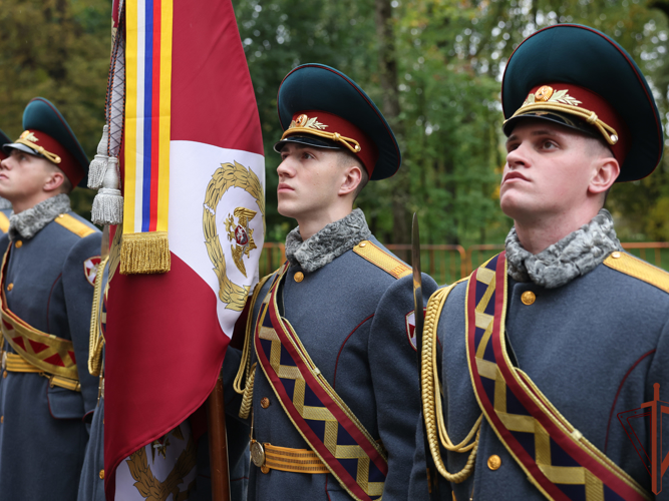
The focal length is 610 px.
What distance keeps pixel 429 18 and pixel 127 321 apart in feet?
48.4

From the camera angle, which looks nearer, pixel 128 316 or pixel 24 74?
pixel 128 316

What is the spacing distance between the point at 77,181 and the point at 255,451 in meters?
2.86

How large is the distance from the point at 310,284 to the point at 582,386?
1.32 meters

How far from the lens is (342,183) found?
9.20 ft

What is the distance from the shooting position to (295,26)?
13723 mm

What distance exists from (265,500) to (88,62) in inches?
492

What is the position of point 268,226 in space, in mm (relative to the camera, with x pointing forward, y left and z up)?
(14401, 1574, 560)

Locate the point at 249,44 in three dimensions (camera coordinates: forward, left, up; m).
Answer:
(13.09, 1.84, 4.46)

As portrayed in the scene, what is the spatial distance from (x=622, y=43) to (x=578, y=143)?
1152 cm

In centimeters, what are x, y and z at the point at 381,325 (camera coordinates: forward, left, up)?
(241, -19, -30)

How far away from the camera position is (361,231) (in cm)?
280

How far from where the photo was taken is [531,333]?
1.81 m

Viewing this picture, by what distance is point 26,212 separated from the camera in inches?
164

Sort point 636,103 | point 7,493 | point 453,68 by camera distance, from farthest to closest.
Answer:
point 453,68
point 7,493
point 636,103

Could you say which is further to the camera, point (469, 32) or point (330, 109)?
point (469, 32)

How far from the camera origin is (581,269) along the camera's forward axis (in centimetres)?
177

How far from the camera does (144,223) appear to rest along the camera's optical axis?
2.60 meters

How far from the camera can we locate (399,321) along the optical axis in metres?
2.39

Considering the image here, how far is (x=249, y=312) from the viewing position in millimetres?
2985

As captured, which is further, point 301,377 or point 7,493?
point 7,493

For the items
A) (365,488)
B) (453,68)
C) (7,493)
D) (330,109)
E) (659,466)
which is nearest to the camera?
(659,466)

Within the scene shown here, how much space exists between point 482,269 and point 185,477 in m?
1.84
